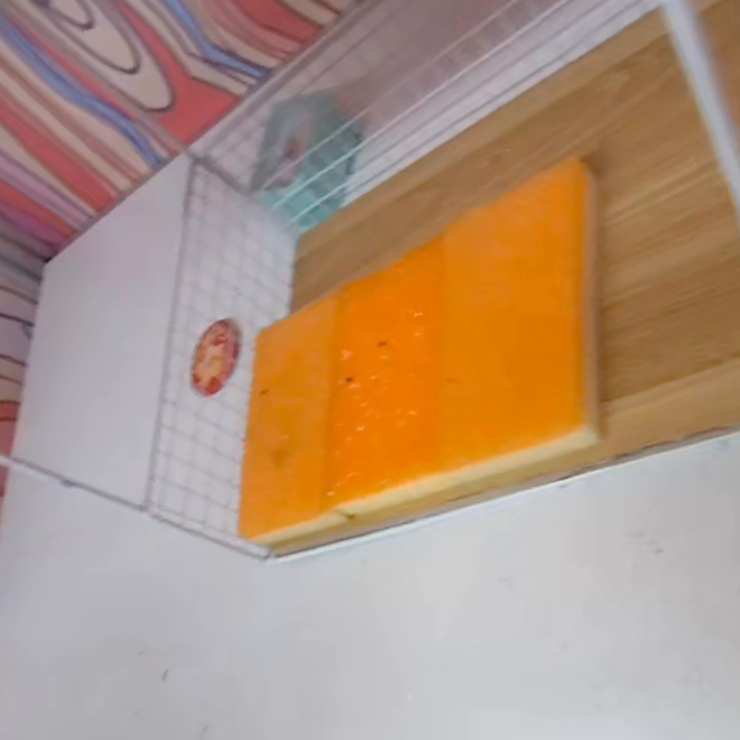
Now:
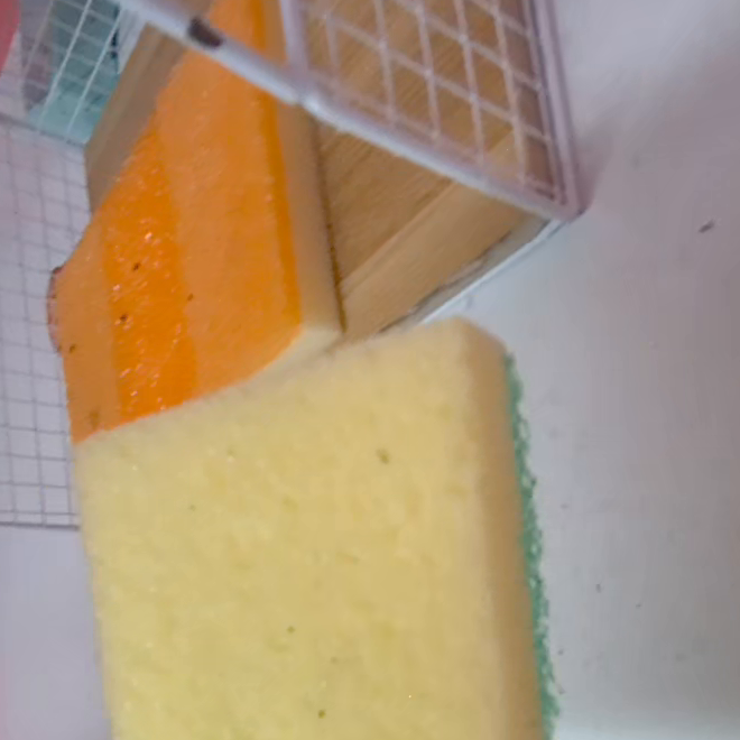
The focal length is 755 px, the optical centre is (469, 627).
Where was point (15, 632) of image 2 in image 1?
[34, 639]
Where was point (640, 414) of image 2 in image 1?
out of view
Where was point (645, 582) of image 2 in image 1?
out of view
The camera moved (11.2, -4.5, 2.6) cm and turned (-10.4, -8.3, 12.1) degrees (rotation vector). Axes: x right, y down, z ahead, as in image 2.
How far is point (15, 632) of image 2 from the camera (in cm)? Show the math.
Same point in image 1: (34, 639)
Lens distortion: small
Corrected for the turn = (34, 639) rotated by (10.4, 8.3, -12.1) degrees = (165, 580)
Disparity in x = 165 − 15 = 150 px
Pixels from centre = 165 − 469 = -304 px
Depth = (focal length × move right − pixels from centre × move ahead) ÷ disparity = (755 × 11.2 − (-304) × 2.6) ÷ 150 = (8456 − (-790.4)) ÷ 150 = 9246.4 ÷ 150 = 61.6 cm
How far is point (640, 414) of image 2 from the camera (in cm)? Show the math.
Same point in image 1: out of view, so can't triangulate
Depth ≈ 18.2 cm
